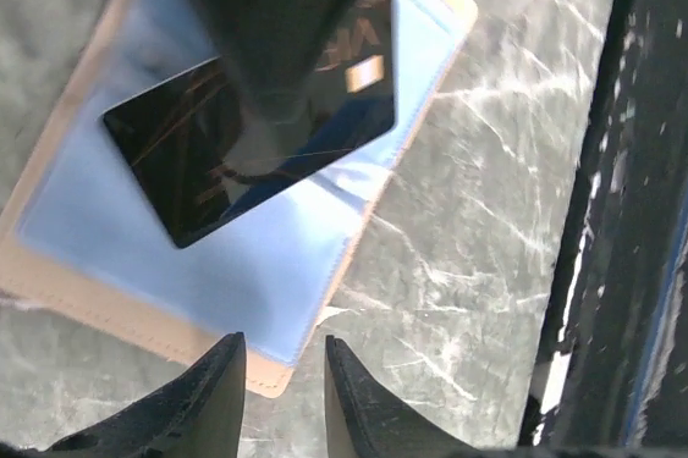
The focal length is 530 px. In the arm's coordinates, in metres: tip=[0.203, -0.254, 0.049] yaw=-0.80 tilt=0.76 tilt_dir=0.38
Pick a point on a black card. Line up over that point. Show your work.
Black card: at (212, 158)
Spot straight below the gripper: (250, 314)
Offset right in the picture: about -0.014 m
Offset up in the picture: about 0.054 m
Picture right, in the arm's axes = (cos(yaw), sin(yaw)) = (cos(-0.80), sin(-0.80)) = (0.697, -0.717)
Picture up, in the arm's axes = (-sin(yaw), cos(yaw)) = (0.717, 0.697)
Move = offset right * picture right + offset up * picture up = -0.014 * (0.697, -0.717) + 0.054 * (0.717, 0.697) = (0.029, 0.048) m
Target = tip + move = (0.203, -0.254) + (0.029, 0.048) = (0.232, -0.206) m
Length of the move = sqrt(0.029^2 + 0.048^2) = 0.056 m
Lined up before the move (within 0.02 m)? 0.056 >= 0.02, so no
